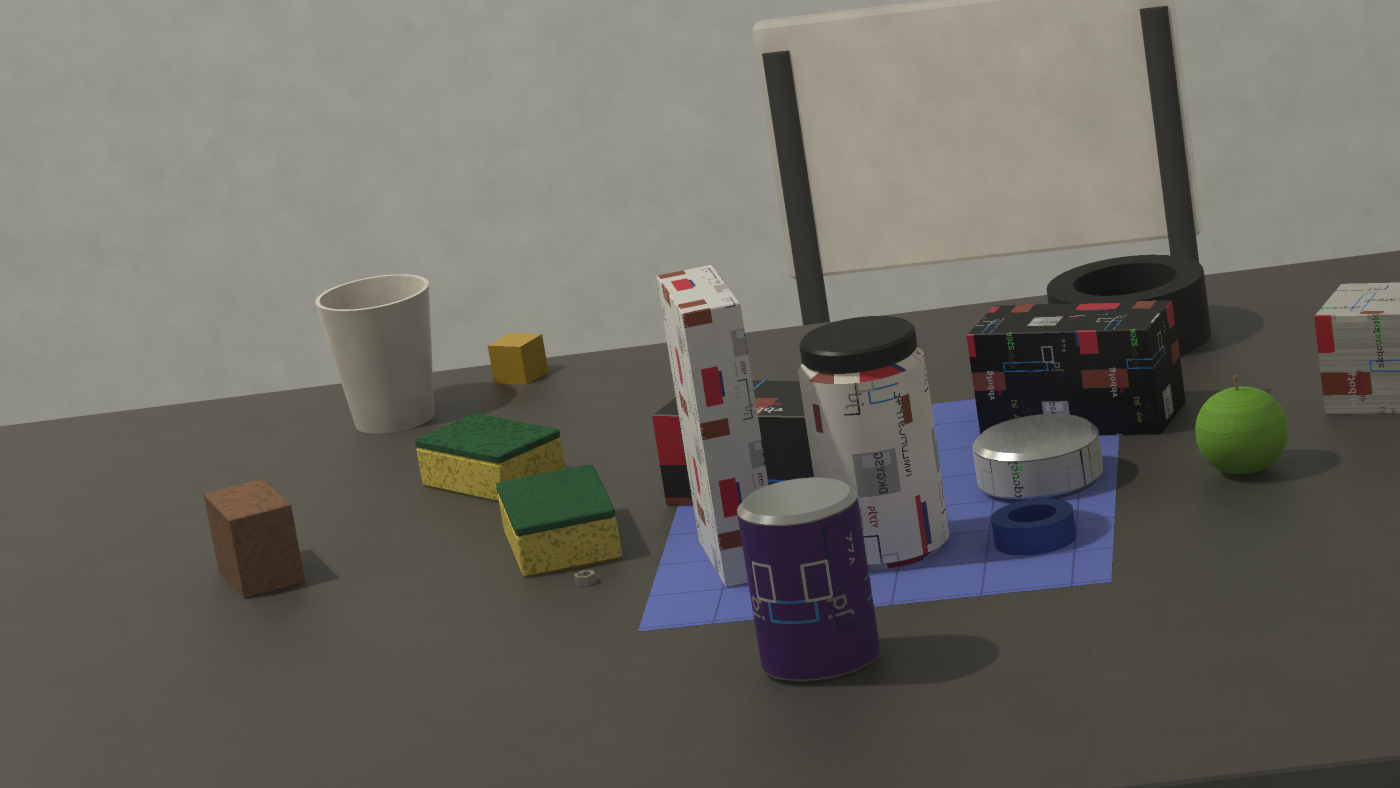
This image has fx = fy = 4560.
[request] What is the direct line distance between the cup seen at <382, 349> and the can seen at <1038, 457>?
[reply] 0.6 meters
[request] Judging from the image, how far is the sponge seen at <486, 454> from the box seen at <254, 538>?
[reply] 0.2 meters or so.
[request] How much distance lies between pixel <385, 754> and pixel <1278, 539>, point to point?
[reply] Approximately 0.6 meters.
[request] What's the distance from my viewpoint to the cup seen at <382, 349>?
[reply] About 3.4 meters from the camera.
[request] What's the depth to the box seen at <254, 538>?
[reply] It's 3.1 meters away.
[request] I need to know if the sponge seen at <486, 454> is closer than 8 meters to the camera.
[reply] yep
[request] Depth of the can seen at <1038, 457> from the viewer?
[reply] 3.0 meters.
